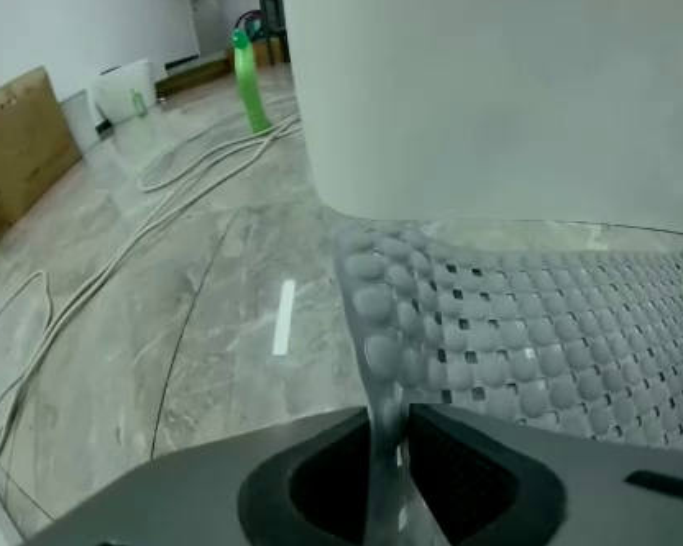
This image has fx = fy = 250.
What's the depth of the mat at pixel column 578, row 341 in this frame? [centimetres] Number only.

11.7

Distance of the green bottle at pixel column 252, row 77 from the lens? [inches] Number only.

17.6

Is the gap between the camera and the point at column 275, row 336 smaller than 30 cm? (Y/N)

Y

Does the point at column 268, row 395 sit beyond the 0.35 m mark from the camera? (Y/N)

N

